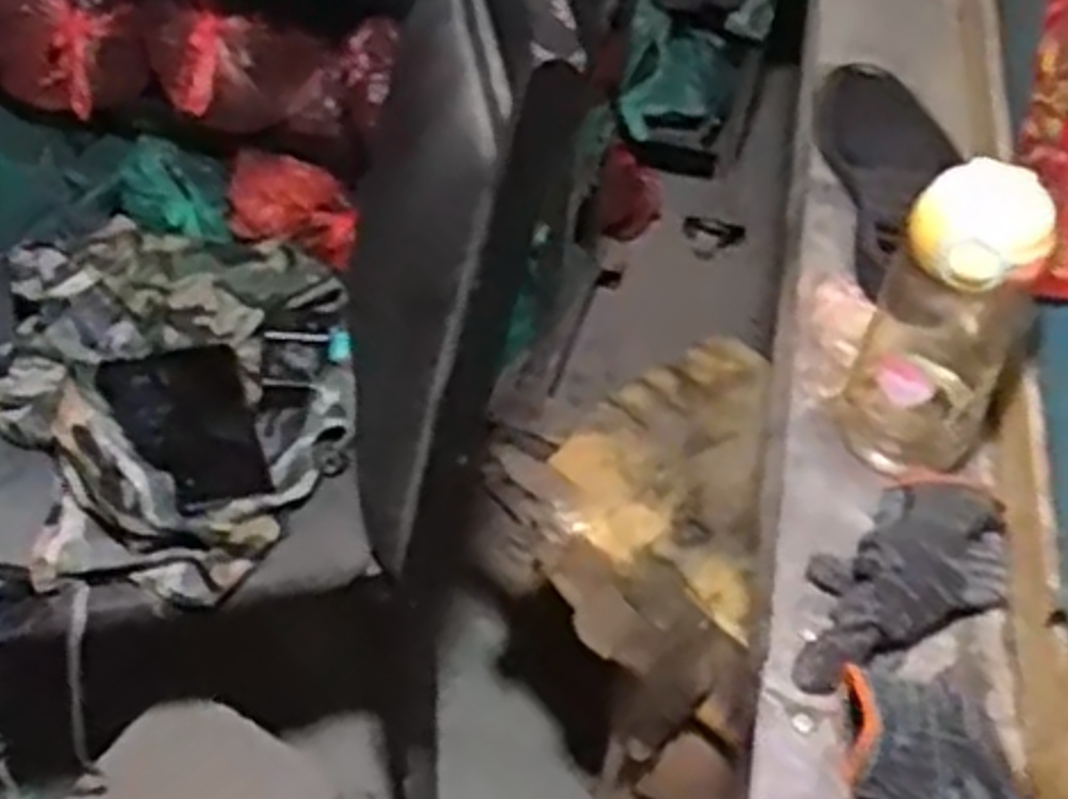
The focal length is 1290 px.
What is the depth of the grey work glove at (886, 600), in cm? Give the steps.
Edge pixels: (792, 674), (1006, 563)
Actual size ≈ 12.7 cm
Apparent size = √((1006 - 792)² + (674 - 563)²) = 241 px
Distance from the camera = focal length · actual size / apparent size = 1290 · 12.7 / 241 = 68.0 cm
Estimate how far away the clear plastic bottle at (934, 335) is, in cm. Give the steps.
Edge pixels: (1008, 162), (892, 474)
Actual size ≈ 18.8 cm
Apparent size = √((1008 - 892)² + (474 - 162)²) = 333 px
Distance from the camera = focal length · actual size / apparent size = 1290 · 18.8 / 333 = 72.8 cm
